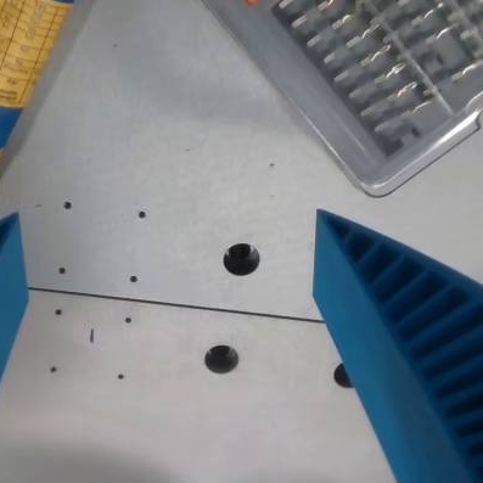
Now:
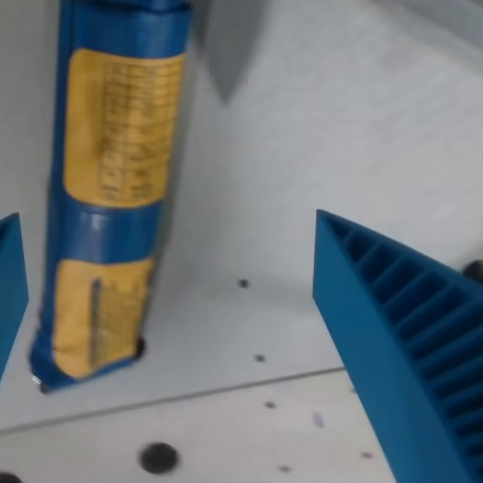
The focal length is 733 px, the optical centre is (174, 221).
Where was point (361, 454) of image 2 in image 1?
[118, 375]
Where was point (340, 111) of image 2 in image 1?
[176, 94]
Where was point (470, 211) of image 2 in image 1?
[248, 203]
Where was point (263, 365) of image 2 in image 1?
[63, 277]
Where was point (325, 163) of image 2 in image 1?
[155, 130]
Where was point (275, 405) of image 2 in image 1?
[62, 314]
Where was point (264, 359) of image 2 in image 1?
[65, 272]
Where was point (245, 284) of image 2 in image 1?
[68, 206]
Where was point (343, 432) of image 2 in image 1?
[110, 352]
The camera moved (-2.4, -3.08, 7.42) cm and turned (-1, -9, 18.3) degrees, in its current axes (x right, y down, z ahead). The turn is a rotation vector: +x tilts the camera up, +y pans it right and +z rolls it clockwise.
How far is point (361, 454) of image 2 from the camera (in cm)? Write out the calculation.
Match in image 1: (118, 375)
Lens distortion: small
With the camera's turn undone = (118, 375) rotated by (1, 9, -18.3) degrees = (281, 354)
Parallax in y = 354 - 454 = -100 px
Pixels from centre = 354 - 221 = 133 px
Depth = (focal length * move down - pixels from centre * move ahead) / parallax = (733 * (-3.08) - 133 * 7.42) / (-100) = (-2257.64 - 986.86) / (-100) = -3244.5 / (-100) = 32.4 cm
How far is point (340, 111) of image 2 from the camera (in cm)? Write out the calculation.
Match in image 1: (176, 94)
Lens distortion: small
With the camera's turn undone = (176, 94) rotated by (1, 9, -18.3) degrees = (248, 67)
Parallax in x = 248 - 340 = -92 px
Pixels from centre = 248 - 174 = 74 px
Depth = (focal length * move right - pixels from centre * move ahead) / parallax = (733 * (-2.4) - 74 * 7.42) / (-92) = (-1759.2 - 549.08) / (-92) = -2308.28 / (-92) = 25.1 cm
